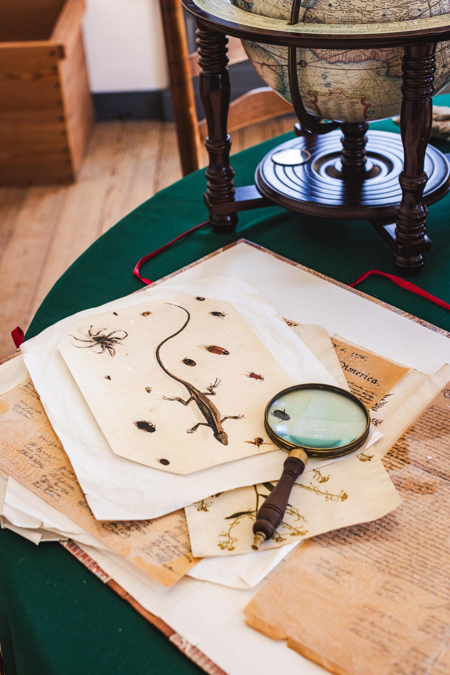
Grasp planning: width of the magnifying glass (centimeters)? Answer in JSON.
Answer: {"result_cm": 8.8}
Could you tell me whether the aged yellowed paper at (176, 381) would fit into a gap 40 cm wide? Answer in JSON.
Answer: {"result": true}
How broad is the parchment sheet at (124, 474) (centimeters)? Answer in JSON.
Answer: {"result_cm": 25.6}
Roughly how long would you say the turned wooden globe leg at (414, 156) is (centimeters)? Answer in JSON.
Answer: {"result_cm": 27.2}
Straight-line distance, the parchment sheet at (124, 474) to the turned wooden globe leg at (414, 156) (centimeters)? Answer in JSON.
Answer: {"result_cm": 52.8}
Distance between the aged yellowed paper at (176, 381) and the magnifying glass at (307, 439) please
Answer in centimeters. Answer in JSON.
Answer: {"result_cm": 16.9}
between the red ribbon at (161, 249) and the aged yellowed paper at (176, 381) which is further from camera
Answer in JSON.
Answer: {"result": "red ribbon"}
